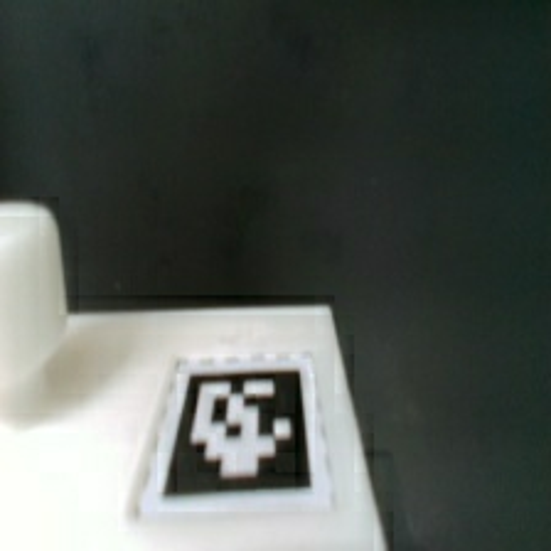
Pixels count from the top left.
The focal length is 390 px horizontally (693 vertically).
[request] Range to the point at (107, 193)? Use mm.
[reply] 129
[request] From the camera, how far is the point at (463, 202)? Use mm.
[reply] 134
[request] What's the range from the camera to the point at (124, 166)? Use mm.
[reply] 128
[request] What's the camera's distance to the point at (239, 97)? Use mm.
[reply] 126
